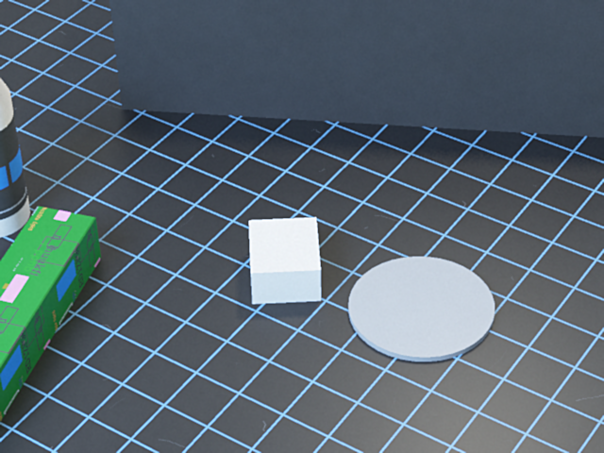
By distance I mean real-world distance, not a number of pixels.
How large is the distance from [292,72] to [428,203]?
0.485ft

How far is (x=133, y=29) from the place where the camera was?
117.5 centimetres

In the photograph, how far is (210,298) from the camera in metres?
1.061

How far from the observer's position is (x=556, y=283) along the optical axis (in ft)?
3.498

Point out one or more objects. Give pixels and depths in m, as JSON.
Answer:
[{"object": "coaster", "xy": [421, 309], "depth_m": 1.044}]

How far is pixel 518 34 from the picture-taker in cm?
113.7

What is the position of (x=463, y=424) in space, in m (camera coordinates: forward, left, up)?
(0.972, -0.099, -0.121)

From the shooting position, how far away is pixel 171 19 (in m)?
1.165

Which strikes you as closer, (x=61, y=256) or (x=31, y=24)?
(x=61, y=256)

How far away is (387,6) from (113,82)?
9.63 inches

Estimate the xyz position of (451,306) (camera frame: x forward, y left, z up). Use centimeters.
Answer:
(104.6, -9.9, -5.3)

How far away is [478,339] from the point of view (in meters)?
1.022

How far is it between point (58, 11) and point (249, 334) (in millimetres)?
424

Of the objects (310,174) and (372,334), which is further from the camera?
(310,174)

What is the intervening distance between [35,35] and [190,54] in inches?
7.27

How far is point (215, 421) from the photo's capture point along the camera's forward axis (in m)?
0.977

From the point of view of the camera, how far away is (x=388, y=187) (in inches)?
45.16
